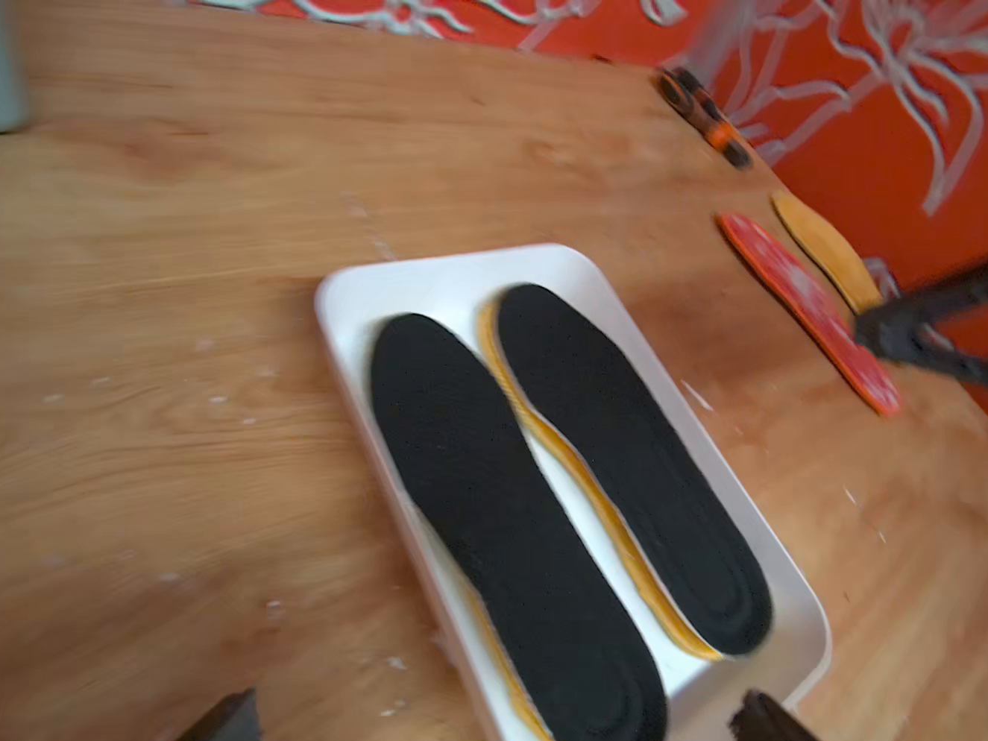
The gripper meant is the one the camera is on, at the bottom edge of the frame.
**Question:** side-to-side offset of the black insole at column 475, row 482 from fingertips
A rough figure will do. Reply in plain English.
**Answer:** Roughly 7 mm to the left.

**Question:** tcp to the black insole at column 475, row 482 along the approach axis, how far
A rough figure will do. Reply in plain English.
**Answer:** 150 mm ahead.

